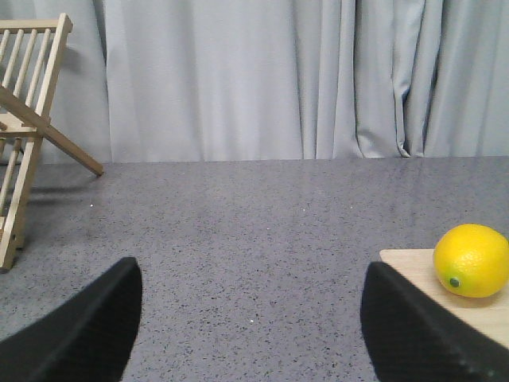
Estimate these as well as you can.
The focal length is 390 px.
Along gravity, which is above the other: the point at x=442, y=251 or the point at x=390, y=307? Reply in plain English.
It's the point at x=390, y=307.
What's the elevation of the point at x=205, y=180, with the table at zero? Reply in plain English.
It's 0.0 inches up.
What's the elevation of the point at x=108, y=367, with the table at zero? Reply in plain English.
Its height is 8.5 inches.
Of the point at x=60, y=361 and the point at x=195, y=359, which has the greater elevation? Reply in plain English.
The point at x=60, y=361 is higher.
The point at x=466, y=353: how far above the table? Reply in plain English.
It's 9.0 inches up.
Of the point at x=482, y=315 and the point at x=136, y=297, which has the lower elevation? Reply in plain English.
It's the point at x=482, y=315.
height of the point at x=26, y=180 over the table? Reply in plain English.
It's 3.3 inches up.
